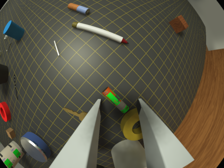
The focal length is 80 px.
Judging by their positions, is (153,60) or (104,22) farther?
(153,60)

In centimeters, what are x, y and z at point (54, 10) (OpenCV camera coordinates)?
(-12.9, -16.5, 10.2)

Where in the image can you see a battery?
(115, 99)

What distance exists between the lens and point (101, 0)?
0.390ft

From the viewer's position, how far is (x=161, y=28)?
0.484ft

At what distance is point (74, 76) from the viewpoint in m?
0.125

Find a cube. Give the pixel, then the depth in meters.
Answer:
(178, 24), 0.128 meters

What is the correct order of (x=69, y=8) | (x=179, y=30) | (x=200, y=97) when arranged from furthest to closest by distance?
(x=200, y=97)
(x=179, y=30)
(x=69, y=8)

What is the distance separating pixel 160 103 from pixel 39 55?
26.7 cm

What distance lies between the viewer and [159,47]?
14.8cm

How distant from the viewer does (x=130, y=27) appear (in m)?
0.135

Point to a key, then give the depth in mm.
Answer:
(76,114), 127 mm

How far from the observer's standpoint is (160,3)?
0.145 m

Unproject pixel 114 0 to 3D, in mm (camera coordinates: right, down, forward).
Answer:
(4, -195, 123)

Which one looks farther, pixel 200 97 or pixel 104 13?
pixel 200 97

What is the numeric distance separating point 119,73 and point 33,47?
7.26 inches

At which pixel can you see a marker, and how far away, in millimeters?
(99, 32), 117 millimeters

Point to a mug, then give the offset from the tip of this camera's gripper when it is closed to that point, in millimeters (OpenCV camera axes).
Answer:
(128,154), offset (18, 95, -24)

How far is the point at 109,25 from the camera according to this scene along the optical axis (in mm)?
128

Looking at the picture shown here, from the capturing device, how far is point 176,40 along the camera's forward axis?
6.23 inches

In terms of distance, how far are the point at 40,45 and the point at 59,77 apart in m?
0.084

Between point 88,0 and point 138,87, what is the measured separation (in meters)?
0.222
